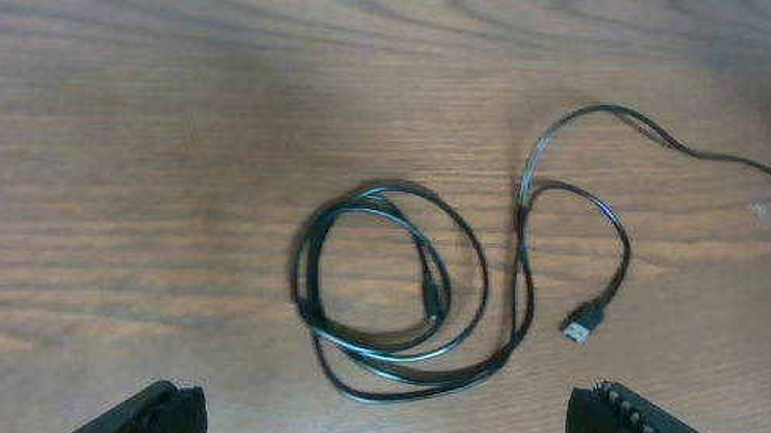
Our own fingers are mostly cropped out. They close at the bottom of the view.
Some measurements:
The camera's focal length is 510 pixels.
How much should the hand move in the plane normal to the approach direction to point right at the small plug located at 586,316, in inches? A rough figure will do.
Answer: 6in right / 6in down
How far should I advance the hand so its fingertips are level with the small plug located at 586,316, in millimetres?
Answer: 233mm
